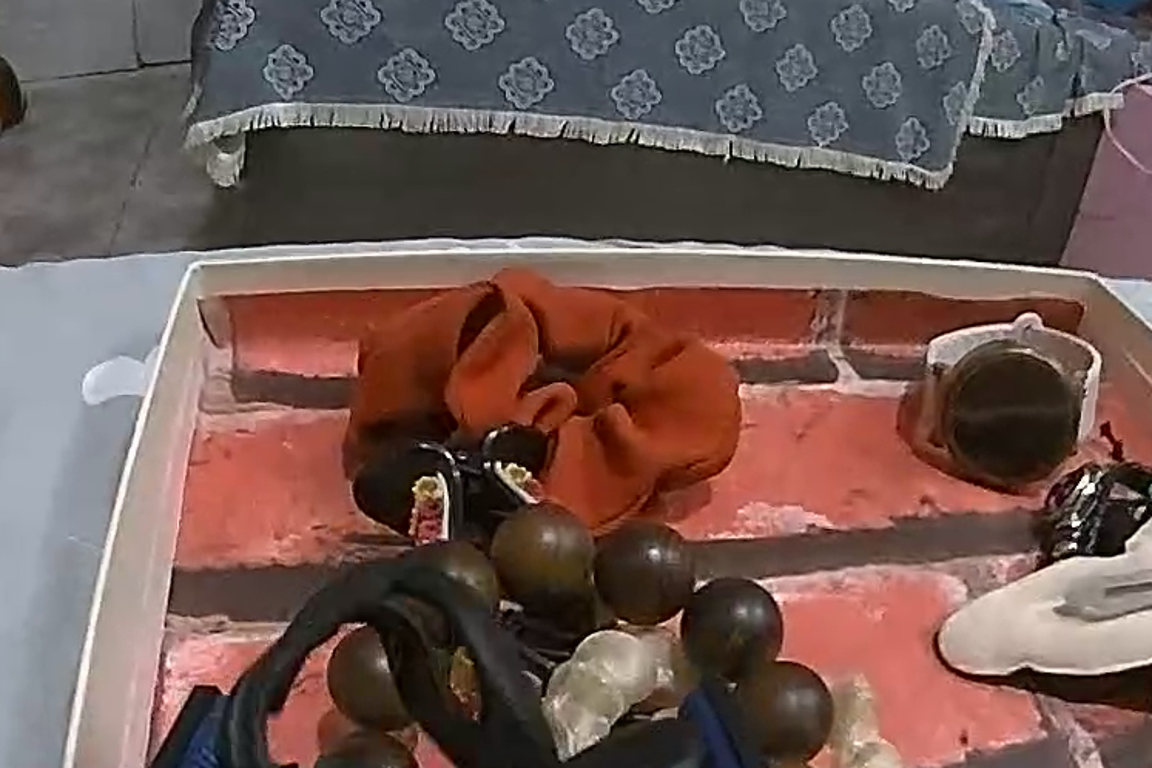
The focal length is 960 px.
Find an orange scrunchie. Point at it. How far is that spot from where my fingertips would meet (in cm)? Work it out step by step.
Where the fingertips would meet: pixel (450, 718), depth ≈ 13.1 cm
Orange scrunchie: pixel (637, 409), depth ≈ 23.4 cm
Ahead = object depth - fingertip depth = 23.4 - 13.1 = 10.3 cm
Right of the fingertips ≈ 4.6 cm
Down from the fingertips ≈ -5.0 cm
Total distance = √(ahead² + right² + down²) = √(10.3² + 4.6² + (-5.0)²) = 12.3 cm
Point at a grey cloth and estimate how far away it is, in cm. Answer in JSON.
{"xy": [654, 19], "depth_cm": 131.4}
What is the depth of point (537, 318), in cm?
25.1
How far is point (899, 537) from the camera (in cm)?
23.6
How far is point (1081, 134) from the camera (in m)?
1.515
